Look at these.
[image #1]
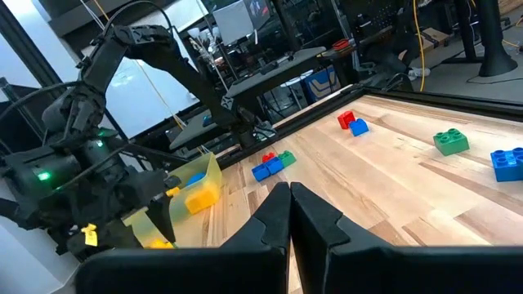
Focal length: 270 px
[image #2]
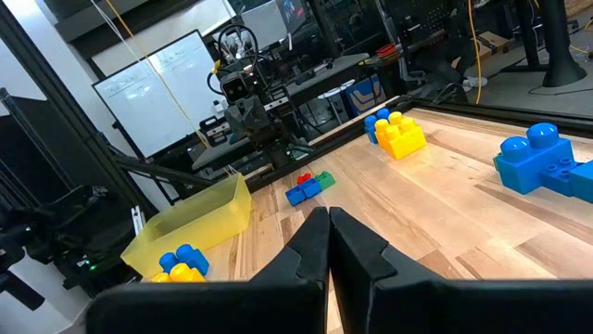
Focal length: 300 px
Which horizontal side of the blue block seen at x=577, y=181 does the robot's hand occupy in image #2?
left

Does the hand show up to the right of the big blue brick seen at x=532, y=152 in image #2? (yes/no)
no

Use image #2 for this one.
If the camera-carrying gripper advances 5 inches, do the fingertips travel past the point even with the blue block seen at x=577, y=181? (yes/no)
no

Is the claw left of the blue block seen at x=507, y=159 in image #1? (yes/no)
yes

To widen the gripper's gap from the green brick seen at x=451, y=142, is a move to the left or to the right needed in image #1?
left

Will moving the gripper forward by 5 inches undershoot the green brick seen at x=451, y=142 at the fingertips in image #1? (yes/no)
yes

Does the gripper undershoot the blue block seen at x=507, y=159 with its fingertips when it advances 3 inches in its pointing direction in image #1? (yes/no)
yes

